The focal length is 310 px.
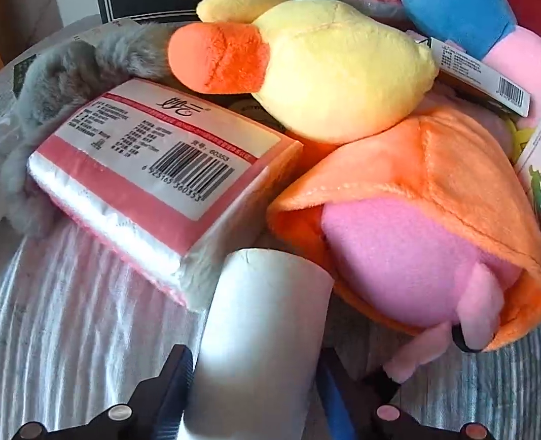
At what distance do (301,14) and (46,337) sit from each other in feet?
0.626

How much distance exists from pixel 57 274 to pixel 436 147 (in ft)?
0.625

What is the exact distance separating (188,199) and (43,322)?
10.4 centimetres

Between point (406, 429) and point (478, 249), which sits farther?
point (478, 249)

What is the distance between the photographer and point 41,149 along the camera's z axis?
0.126m

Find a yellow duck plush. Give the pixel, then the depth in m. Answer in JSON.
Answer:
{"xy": [332, 67], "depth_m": 0.110}

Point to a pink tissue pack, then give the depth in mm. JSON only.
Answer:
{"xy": [165, 174], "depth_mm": 118}

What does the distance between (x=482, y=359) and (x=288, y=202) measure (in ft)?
0.487

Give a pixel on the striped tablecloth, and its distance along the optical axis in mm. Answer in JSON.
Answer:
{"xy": [13, 351], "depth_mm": 111}

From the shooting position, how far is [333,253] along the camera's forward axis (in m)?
0.121

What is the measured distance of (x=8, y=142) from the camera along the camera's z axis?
0.510ft

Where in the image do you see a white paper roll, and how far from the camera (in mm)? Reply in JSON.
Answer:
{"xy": [251, 387], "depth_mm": 86}

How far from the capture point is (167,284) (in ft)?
0.364

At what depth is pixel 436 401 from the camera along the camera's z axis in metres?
0.125

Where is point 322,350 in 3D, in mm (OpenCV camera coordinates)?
(20, 48, 109)

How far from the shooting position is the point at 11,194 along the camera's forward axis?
5.20 inches

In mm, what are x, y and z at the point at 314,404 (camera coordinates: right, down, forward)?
(21, 81, 121)

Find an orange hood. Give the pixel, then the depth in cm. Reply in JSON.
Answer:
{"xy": [444, 165], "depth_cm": 10.1}

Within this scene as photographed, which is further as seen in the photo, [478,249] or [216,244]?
[216,244]

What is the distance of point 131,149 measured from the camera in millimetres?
126

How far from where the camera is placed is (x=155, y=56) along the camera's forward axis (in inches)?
6.01

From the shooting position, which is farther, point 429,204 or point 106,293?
point 106,293
